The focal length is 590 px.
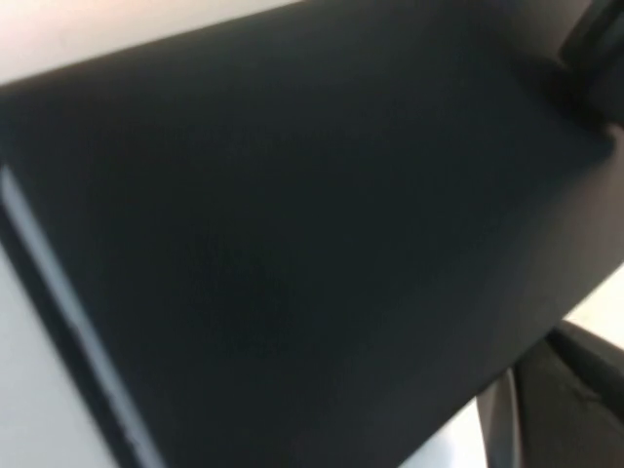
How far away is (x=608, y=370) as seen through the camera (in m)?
0.089

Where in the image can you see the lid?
[292,244]

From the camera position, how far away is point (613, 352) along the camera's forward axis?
3.73 inches
